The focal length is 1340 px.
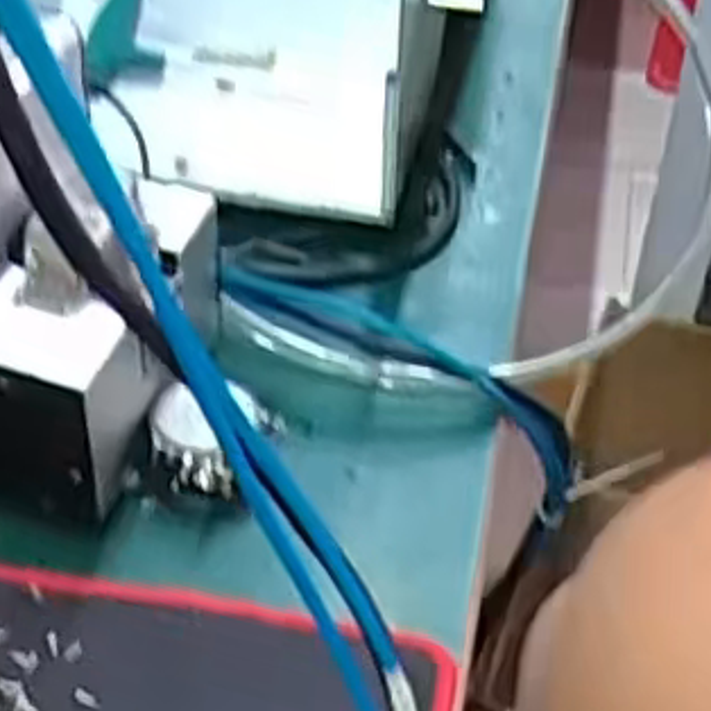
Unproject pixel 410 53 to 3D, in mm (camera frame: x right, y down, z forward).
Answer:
(25, -137, 623)

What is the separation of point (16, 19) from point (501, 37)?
0.558 metres

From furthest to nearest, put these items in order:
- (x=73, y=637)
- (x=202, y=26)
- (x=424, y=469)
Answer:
(x=202, y=26) → (x=424, y=469) → (x=73, y=637)

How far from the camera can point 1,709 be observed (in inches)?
17.35

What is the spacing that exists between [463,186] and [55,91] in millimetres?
429

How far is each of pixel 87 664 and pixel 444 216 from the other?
0.300 meters

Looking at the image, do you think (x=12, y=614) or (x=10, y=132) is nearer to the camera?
(x=10, y=132)

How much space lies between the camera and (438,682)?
468mm

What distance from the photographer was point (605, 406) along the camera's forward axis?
85.8 centimetres

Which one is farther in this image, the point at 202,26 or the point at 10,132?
the point at 202,26

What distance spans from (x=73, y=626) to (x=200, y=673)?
0.178ft

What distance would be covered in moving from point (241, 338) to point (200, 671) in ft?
0.595

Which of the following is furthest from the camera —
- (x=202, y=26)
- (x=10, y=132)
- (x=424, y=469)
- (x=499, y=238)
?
(x=202, y=26)

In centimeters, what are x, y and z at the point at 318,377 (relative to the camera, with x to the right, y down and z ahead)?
(-1.6, 0.9, 58.0)

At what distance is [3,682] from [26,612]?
3.0 cm

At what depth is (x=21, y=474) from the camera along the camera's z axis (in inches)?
19.18

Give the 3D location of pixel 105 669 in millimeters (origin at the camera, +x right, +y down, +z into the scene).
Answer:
(-86, 108, 452)

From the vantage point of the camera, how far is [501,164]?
71.5 centimetres

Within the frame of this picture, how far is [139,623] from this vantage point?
0.465 m

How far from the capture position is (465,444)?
0.551 metres

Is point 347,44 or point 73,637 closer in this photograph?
point 73,637

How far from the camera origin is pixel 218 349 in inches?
23.21

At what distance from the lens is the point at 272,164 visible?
710mm
